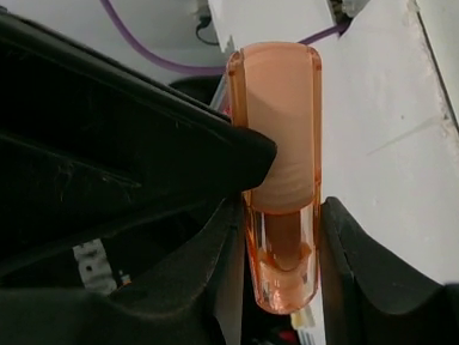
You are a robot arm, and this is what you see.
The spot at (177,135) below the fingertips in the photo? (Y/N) N
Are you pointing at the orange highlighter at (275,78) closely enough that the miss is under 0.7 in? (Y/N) N
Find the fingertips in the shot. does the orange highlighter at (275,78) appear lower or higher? higher
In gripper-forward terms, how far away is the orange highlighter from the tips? 0.6 in
